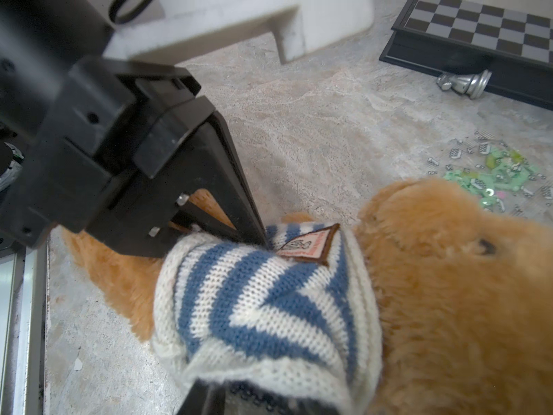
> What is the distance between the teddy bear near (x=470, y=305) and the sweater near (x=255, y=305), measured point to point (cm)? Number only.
8.1
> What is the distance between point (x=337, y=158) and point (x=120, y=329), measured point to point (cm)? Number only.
26.6
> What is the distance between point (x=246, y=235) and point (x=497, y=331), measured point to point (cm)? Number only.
10.1
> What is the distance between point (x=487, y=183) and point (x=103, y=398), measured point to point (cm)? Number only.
39.2
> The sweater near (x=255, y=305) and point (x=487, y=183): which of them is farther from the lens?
point (x=487, y=183)
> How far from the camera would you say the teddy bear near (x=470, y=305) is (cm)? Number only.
9.4
